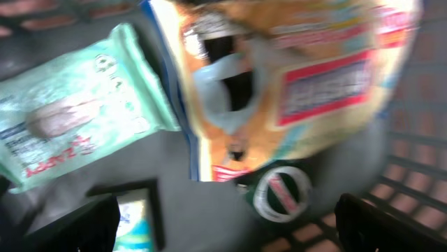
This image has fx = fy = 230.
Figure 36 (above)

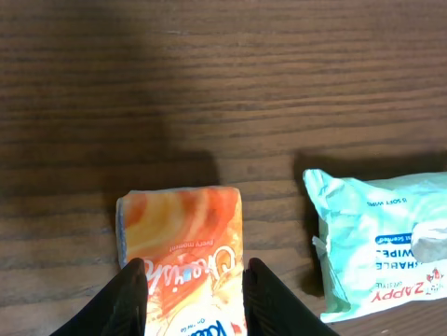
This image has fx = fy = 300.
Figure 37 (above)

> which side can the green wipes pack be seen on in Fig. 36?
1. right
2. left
2
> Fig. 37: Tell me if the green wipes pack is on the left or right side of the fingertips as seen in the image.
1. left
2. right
2
